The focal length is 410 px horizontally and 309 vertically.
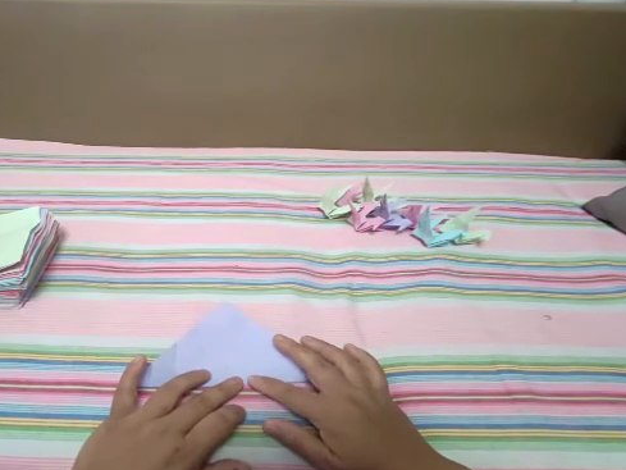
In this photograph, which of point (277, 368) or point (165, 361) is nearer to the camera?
point (165, 361)

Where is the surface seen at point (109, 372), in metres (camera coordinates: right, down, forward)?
(-0.177, 0.159, 0.349)

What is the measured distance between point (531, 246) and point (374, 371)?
37.1 centimetres

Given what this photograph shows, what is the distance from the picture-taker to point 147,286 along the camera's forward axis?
44.9cm

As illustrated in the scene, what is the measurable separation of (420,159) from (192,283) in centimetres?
65.9

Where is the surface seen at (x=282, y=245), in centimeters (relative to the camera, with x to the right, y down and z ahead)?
(-4.4, 1.8, 56.8)

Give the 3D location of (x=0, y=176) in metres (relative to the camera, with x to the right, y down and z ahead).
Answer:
(-0.517, -0.122, 0.572)

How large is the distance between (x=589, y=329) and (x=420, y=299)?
0.512 feet

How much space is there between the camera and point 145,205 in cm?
58.1

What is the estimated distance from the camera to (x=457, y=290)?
52.7 cm

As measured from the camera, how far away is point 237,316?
1.410ft

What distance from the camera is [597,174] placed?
920mm

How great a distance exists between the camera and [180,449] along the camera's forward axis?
0.982ft

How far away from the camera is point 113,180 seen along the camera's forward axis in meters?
0.625

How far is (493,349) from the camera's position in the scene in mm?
463

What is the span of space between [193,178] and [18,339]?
0.427m

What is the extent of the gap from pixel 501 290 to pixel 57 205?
598 mm

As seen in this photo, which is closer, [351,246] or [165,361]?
[165,361]

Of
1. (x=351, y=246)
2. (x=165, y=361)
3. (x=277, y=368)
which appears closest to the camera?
(x=165, y=361)

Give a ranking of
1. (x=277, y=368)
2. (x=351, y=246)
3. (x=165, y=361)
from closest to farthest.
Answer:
(x=165, y=361) < (x=277, y=368) < (x=351, y=246)

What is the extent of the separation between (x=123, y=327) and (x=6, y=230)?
211 mm

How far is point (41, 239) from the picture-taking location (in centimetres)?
41.5
